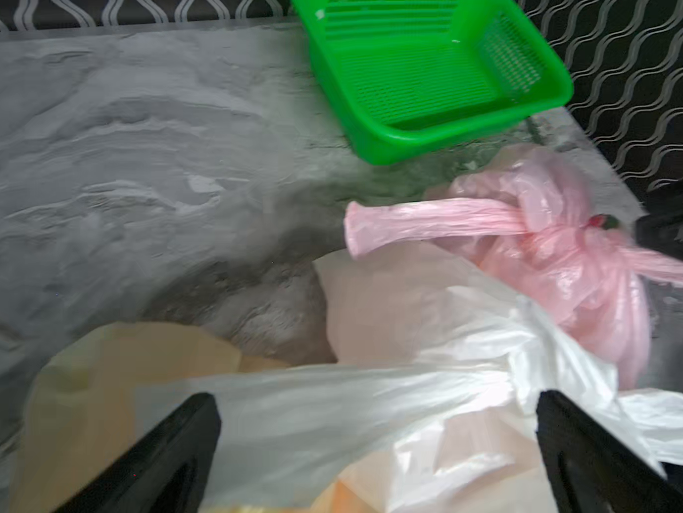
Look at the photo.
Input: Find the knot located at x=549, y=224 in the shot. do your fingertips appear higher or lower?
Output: lower
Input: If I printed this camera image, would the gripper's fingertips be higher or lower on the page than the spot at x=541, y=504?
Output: higher
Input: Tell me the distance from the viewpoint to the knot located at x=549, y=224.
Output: approximately 25 centimeters
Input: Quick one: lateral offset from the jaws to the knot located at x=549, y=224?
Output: right by 13 centimeters
